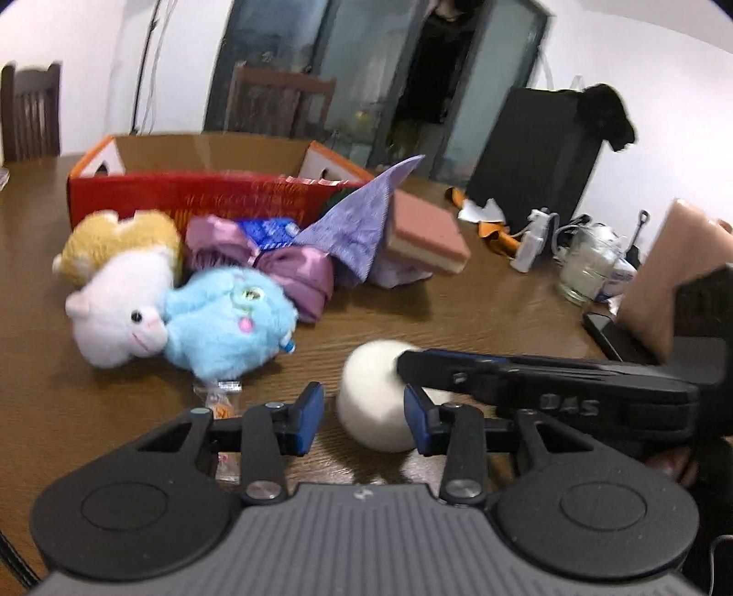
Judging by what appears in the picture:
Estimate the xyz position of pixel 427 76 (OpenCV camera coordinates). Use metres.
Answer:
(0.450, -1.667, 2.055)

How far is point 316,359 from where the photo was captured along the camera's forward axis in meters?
0.218

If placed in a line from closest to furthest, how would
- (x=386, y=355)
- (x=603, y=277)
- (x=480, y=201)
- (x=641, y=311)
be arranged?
(x=386, y=355) → (x=641, y=311) → (x=603, y=277) → (x=480, y=201)

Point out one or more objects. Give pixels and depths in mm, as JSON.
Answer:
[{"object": "white plush", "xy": [122, 312], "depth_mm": 146}, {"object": "red box", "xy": [193, 193], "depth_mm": 264}, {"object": "lilac cloth", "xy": [358, 229], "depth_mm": 260}, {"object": "blue plush", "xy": [229, 321], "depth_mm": 172}, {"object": "yellow plush", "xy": [119, 243], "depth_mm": 173}, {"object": "pink sponge", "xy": [426, 234], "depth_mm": 280}]

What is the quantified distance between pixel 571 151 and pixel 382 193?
0.499 metres

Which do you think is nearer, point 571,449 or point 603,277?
point 571,449

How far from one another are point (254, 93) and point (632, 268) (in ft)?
4.322

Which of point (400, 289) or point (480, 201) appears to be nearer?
point (400, 289)

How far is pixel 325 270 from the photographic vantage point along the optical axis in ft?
0.797

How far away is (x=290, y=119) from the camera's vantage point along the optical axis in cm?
123.2

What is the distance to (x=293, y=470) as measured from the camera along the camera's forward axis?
150 millimetres

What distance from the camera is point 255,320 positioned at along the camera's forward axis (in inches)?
7.02

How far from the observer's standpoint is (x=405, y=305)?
11.95 inches

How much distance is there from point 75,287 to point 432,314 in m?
0.304

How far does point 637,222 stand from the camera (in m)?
1.844

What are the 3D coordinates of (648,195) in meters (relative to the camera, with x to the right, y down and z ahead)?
(2.025, -0.793, 1.735)

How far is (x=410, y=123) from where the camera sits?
2365 mm

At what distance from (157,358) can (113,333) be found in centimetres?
4.0
